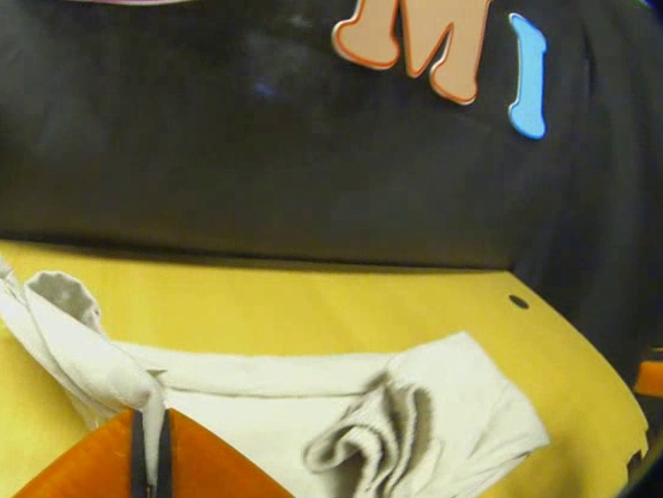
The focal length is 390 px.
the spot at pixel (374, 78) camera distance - 44 centimetres
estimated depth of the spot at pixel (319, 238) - 55 centimetres
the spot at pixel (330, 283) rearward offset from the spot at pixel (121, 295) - 18 centimetres
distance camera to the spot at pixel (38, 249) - 38 centimetres
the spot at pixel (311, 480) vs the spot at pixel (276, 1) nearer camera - The spot at pixel (311, 480)
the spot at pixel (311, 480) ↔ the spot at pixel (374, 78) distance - 47 centimetres
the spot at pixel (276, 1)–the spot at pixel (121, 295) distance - 41 centimetres
